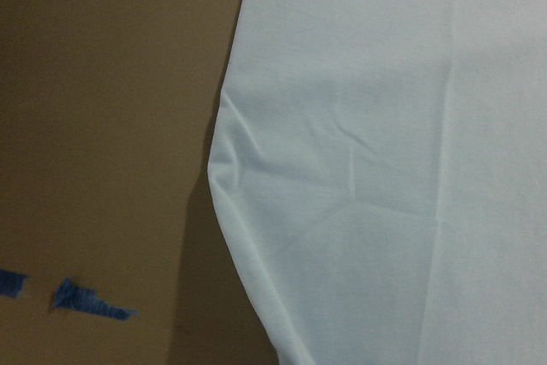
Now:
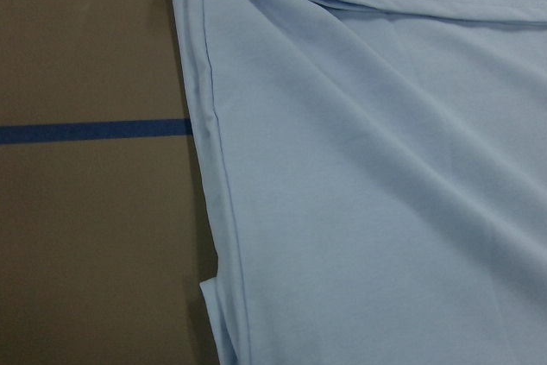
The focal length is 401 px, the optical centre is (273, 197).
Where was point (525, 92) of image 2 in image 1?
out of view
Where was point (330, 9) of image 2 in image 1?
out of view
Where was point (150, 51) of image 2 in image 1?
out of view
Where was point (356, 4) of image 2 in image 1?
out of view
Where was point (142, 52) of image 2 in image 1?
out of view
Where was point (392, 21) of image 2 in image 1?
out of view
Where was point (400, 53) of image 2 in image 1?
out of view
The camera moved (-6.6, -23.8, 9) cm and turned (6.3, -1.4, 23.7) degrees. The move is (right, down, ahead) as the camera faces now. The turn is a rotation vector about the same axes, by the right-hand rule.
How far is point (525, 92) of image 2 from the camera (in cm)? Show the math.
Same point in image 1: out of view, so can't triangulate
Depth by eye ≈ 26.8 cm
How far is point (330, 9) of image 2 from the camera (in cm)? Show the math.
Same point in image 1: out of view, so can't triangulate
Depth by eye ≈ 26.1 cm
